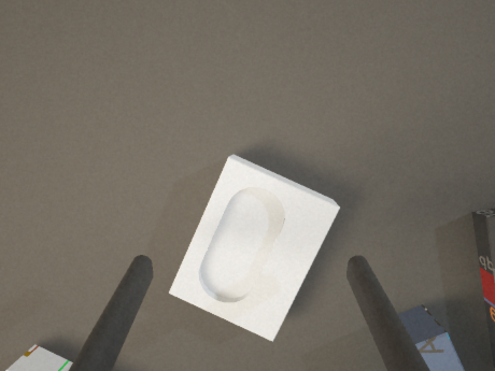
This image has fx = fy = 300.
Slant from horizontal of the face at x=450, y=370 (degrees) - 0°
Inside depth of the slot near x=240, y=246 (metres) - 0.004 metres
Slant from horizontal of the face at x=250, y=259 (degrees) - 0°
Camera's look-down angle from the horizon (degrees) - 79°
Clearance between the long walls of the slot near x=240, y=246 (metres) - 0.028 metres
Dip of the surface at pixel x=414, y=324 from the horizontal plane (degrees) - 90°
